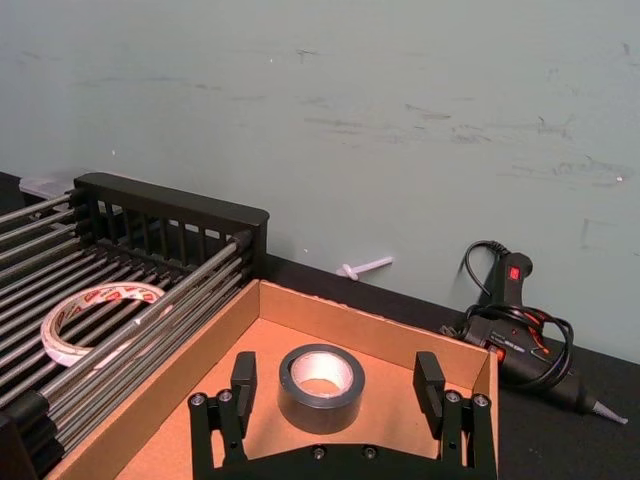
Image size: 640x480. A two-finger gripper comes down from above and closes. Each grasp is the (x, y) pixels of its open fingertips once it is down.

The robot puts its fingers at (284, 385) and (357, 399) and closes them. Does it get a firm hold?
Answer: No

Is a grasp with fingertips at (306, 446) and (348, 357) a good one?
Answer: Yes

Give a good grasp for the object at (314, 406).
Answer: [[264, 386], [377, 399]]

